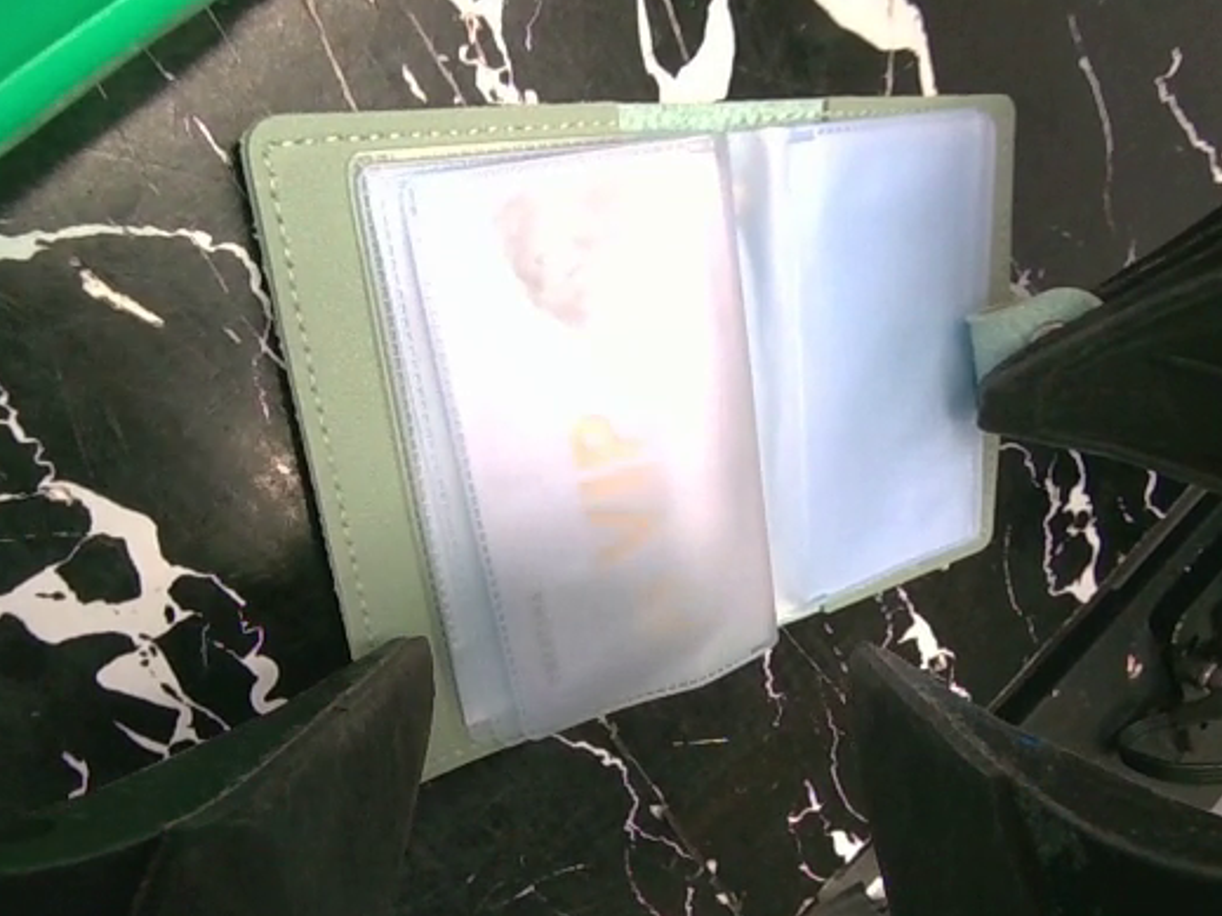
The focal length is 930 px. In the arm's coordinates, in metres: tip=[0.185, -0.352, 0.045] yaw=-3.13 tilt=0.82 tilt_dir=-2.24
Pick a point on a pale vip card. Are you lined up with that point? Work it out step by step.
Pale vip card: at (580, 286)
Spot straight below the gripper: (580, 633)
Gap right in the image ≈ 0.001 m
Gap up in the image ≈ 0.060 m
Image right, in the arm's axes = (cos(yaw), sin(yaw)) = (cos(-3.13), sin(-3.13)) = (-1.000, -0.012)
Image up, in the arm's axes = (-sin(yaw), cos(yaw)) = (0.012, -1.000)
Move = gap right · image right + gap up · image up = 0.001 · (-1.000, -0.012) + 0.060 · (0.012, -1.000) = (0.000, -0.060) m
Goal = tip + move = (0.185, -0.352) + (0.000, -0.060) = (0.185, -0.412) m
Distance to move = √(0.000² + (-0.060)²) = 0.060 m
Lined up (within 0.02 m)? 0.060 ≥ 0.02, so no
